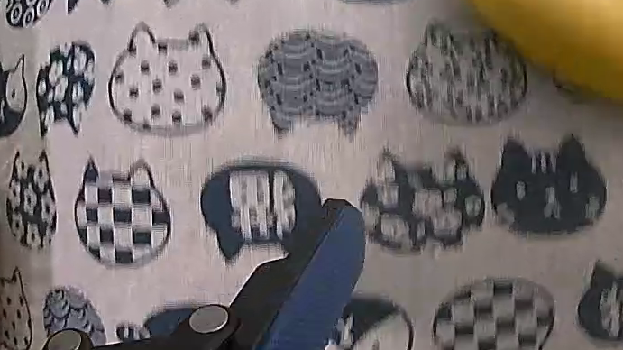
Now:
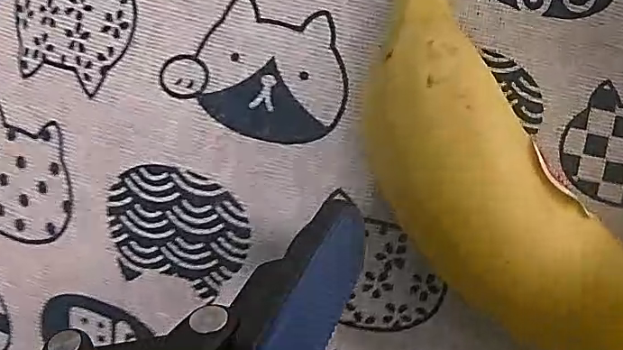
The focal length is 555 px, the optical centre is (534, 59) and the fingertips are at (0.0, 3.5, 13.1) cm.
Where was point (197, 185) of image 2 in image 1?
[330, 41]
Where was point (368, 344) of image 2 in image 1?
[480, 137]
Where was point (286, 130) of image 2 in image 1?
out of view
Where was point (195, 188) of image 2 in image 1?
[328, 43]
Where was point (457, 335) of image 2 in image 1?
[546, 113]
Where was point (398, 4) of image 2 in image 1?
out of view
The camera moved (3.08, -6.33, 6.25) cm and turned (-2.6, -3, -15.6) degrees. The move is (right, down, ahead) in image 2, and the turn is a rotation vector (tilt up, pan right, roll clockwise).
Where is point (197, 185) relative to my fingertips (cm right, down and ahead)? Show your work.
In image 1: (330, 41)
Lens distortion: too large to triangulate
Depth by eye ~ 12.0 cm
Right of the camera ~ -8.6 cm
Down from the camera ~ 3.2 cm
From the fingertips = (right, down, depth) - fingertips = (-8.6, 3.2, 12.0) - (0.0, 3.5, 13.1) = (-8.6, -0.3, -1.1) cm
Is that point where the fingertips would close? no
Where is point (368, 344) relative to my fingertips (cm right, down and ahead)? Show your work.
In image 1: (480, 137)
Lens distortion: too large to triangulate
Depth by eye ~ 12.9 cm
Right of the camera ~ -4.4 cm
Down from the camera ~ 7.6 cm
From the fingertips = (right, down, depth) - fingertips = (-4.4, 7.6, 12.9) - (0.0, 3.5, 13.1) = (-4.4, 4.1, -0.2) cm
Is that point where the fingertips would close? no
